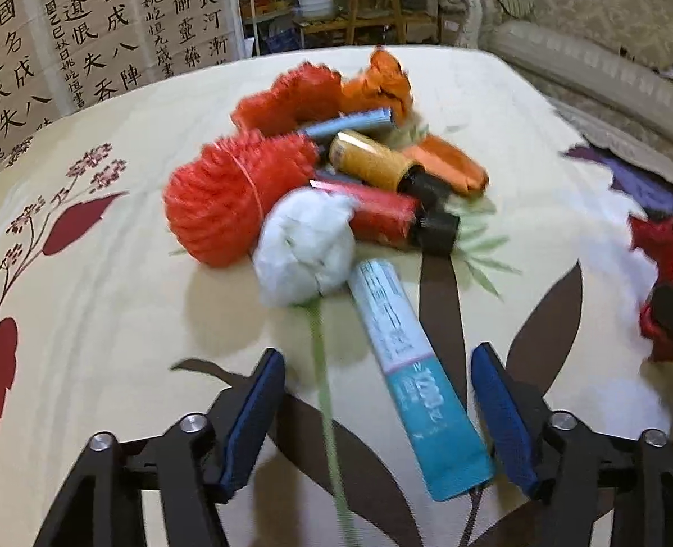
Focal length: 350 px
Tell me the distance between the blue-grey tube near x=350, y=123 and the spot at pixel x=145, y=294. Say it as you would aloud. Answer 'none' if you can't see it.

Fifteen centimetres.

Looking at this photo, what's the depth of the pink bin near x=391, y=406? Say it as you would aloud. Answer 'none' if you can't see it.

none

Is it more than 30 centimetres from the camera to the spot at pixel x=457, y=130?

No.

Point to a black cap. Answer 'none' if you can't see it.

x=438, y=233

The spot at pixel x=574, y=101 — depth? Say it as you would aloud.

One hundred twelve centimetres.

